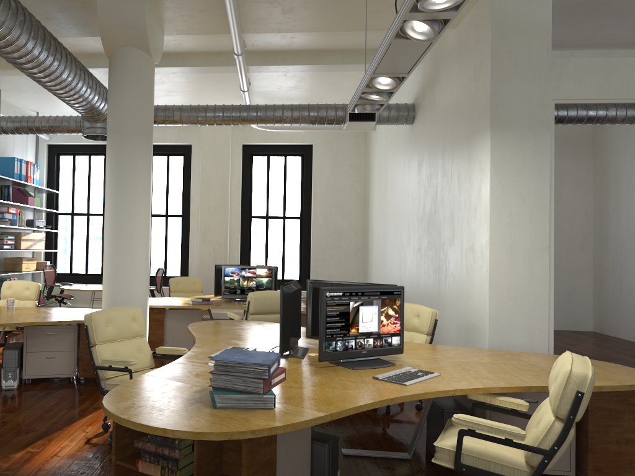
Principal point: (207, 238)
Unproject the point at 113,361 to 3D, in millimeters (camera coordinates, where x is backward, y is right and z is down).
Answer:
(-4192, -715, 938)

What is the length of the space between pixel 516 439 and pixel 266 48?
252 inches

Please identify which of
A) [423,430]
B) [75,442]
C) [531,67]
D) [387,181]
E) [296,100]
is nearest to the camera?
[75,442]

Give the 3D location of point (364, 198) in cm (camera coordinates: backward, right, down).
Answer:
(-1212, 347, -88)

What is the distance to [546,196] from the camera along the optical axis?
5184mm

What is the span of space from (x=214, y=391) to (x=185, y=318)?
17.2 ft

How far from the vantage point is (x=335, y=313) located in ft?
12.4

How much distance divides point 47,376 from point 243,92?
513 cm

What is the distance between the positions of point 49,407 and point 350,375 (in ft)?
9.90

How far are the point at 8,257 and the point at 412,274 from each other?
7.82 m

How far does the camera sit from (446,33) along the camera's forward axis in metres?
6.65

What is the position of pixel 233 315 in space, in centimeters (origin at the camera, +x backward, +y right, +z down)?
(-723, 34, 102)

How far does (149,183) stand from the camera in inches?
240

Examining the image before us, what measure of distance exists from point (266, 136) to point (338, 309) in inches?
357

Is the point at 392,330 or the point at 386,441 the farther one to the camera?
the point at 386,441

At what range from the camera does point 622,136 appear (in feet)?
35.1

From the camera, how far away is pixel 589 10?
646 centimetres

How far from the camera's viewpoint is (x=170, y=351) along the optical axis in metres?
4.68

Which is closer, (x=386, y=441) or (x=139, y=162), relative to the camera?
(x=386, y=441)

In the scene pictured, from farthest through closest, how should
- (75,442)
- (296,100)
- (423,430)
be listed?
(296,100) → (423,430) → (75,442)

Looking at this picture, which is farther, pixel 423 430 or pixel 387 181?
pixel 387 181

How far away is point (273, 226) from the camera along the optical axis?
20.0m

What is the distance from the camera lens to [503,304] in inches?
205
